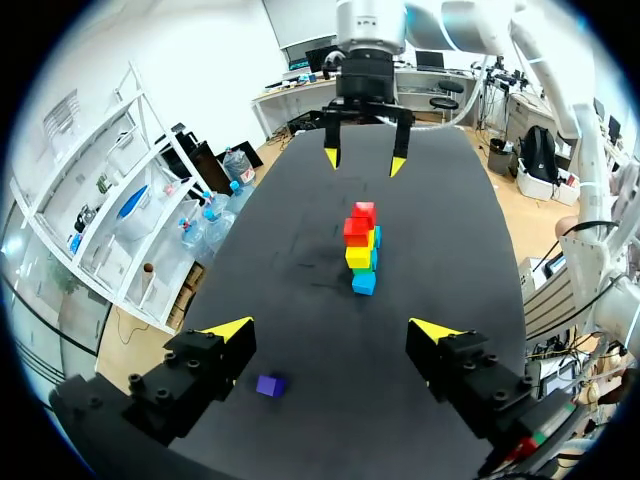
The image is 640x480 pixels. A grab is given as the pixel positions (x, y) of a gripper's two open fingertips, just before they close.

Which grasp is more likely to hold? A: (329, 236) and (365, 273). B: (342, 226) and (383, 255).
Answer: B

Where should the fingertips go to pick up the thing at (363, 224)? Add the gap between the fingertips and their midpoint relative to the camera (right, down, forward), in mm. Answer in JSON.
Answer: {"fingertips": [[340, 240], [378, 241]], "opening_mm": 56, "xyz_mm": [43, -5, 300]}

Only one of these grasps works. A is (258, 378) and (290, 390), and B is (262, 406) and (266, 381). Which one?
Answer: A

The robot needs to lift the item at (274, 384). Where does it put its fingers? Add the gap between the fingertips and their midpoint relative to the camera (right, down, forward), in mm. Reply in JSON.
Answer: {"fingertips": [[274, 399], [279, 373]], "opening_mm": 47, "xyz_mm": [-84, 225, 268]}

